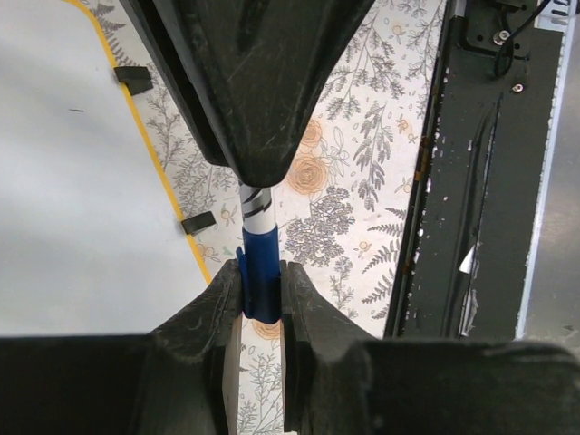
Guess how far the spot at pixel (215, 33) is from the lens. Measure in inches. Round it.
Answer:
3 inches
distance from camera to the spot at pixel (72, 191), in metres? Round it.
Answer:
0.27 metres
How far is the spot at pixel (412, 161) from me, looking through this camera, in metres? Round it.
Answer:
0.40 metres
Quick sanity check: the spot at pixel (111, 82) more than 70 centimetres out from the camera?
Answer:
no
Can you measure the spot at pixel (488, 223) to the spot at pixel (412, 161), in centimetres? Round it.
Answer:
10 centimetres
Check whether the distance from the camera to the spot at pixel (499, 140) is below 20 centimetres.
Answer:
no
